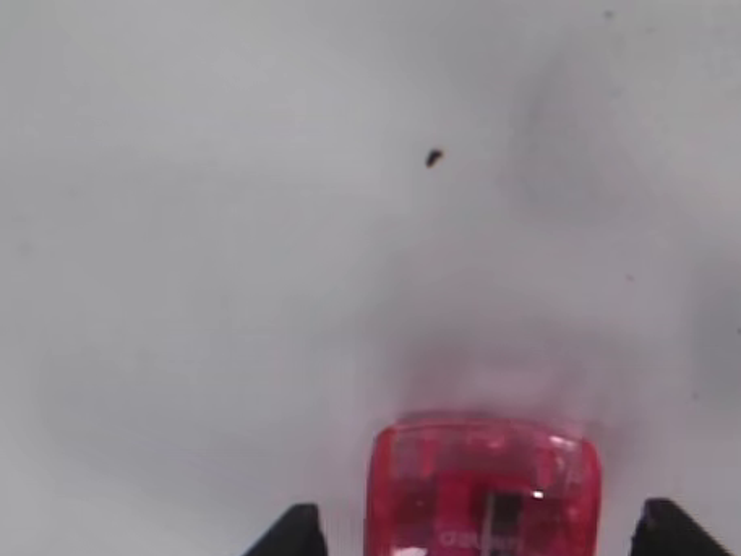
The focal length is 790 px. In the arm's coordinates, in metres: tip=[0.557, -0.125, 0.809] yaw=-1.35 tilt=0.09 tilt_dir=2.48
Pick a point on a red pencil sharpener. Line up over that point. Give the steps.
Red pencil sharpener: at (482, 538)
Where the gripper would land: (474, 525)
Gap right in the picture ≈ 0.002 m
Gap up in the picture ≈ -0.002 m
Picture right, in the arm's axes = (cos(yaw), sin(yaw)) = (cos(-1.35), sin(-1.35)) = (0.219, -0.976)
Picture up, in the arm's axes = (-sin(yaw), cos(yaw)) = (0.976, 0.219)
Move = gap right × picture right + gap up × picture up = 0.002 × (0.219, -0.976) + (-0.002) × (0.976, 0.219) = (-0.002, -0.002) m
Goal = tip + move = (0.557, -0.125) + (-0.002, -0.002) = (0.555, -0.127) m
Length of the move = √((-0.002)² + (-0.002)²) = 0.003 m
Lined up already (within 0.02 m)? 0.003 < 0.02, so yes
